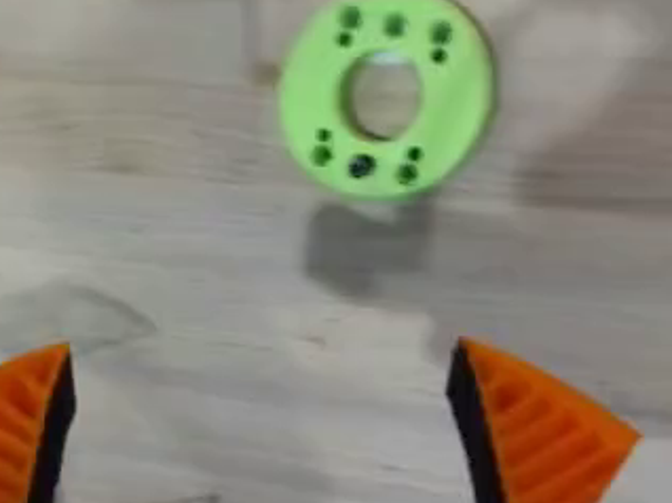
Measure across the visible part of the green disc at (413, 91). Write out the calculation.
Actual size ≈ 8.9 cm
Edge pixels: (280, 91), (493, 91)
Apparent size = 493 - 280 = 213 px
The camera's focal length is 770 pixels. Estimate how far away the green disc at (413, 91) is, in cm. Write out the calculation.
Depth = focal length * actual size / apparent size = 770 * 8.9 / 213 = 32.2 cm
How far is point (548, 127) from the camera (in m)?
0.325
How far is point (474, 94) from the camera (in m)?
0.312
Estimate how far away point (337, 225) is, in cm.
36.7
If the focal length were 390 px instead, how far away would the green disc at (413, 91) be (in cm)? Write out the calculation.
Depth = focal length * actual size / apparent size = 390 * 8.9 / 213 = 16.3 cm
